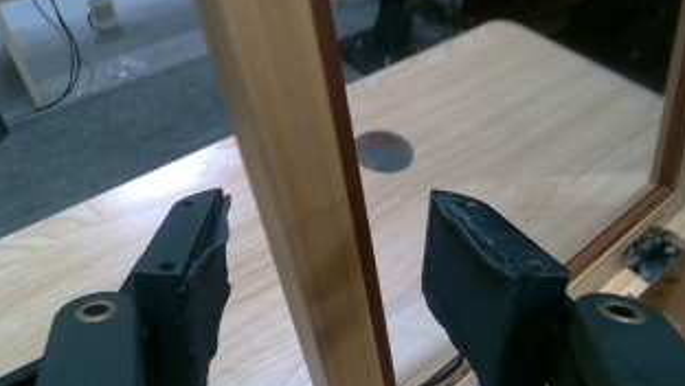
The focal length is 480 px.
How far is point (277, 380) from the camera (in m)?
0.26
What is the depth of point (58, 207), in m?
1.21
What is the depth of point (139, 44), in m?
1.71
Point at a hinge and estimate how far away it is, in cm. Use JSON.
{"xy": [653, 251], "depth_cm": 23.2}
